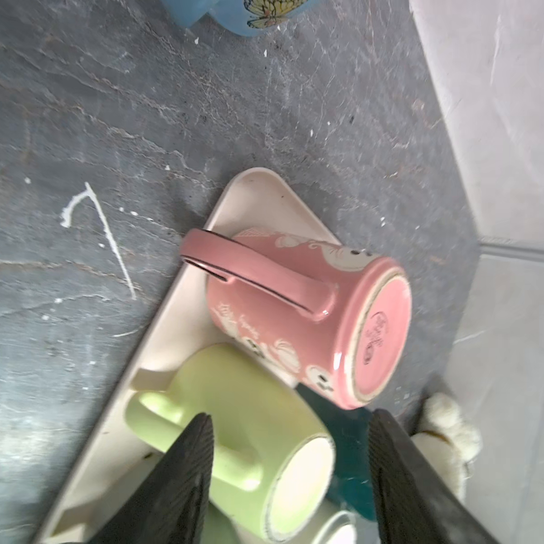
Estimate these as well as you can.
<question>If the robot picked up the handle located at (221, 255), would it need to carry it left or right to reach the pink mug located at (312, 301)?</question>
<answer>right</answer>
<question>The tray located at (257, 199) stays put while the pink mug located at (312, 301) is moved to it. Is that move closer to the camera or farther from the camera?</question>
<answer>farther</answer>
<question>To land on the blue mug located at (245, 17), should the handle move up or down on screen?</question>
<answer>up</answer>
